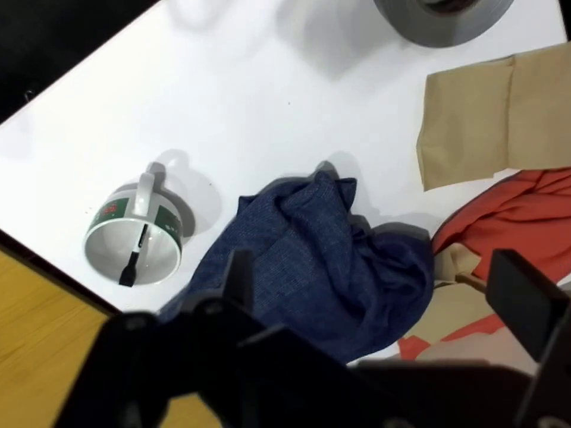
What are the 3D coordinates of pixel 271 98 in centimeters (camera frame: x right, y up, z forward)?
(-1.7, 14.2, 54.1)

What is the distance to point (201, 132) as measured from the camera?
559 millimetres

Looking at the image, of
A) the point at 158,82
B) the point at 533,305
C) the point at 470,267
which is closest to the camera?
the point at 533,305

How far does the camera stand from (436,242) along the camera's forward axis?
0.697 m

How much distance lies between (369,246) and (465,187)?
174 mm

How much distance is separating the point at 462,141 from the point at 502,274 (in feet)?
1.662

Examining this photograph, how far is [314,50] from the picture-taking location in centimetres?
50.9

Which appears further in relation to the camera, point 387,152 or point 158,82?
point 387,152

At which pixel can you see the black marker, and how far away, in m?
(129, 270), 0.606 m

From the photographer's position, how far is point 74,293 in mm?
699

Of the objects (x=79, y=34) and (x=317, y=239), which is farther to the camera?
(x=79, y=34)

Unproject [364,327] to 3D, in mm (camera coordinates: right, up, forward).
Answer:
(127, -184, 705)

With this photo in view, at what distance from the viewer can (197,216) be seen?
0.643 m

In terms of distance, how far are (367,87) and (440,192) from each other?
0.216 m

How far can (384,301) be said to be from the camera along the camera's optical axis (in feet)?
2.276

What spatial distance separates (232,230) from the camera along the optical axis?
643mm

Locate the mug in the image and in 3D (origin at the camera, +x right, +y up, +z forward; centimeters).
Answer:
(108, 247), at (-24.5, -4.7, 60.5)

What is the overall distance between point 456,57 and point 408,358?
0.559 metres

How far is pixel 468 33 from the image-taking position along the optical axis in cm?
48.6
